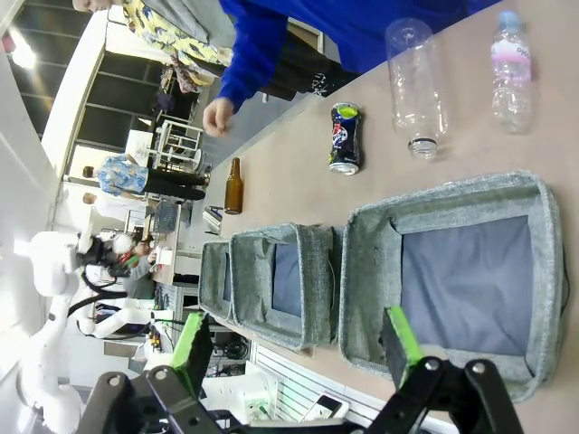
Work out how far the spot at column 349, row 191 is from the camera's viewpoint.
=> 602 millimeters
From where this photo was taken, how far away is the spot at column 537, row 372?
=> 206 millimeters
How far is the spot at column 169, row 167 from where the picture was taken?
=> 5174 millimeters
At what distance from the camera does the spot at column 281, row 349 appear?
=> 723 millimeters
Estimate the camera's range to the spot at column 253, row 270.
=> 790 millimeters
So how much further back is the spot at column 61, row 130 than the spot at column 543, row 307, then?
=> 4456 millimeters
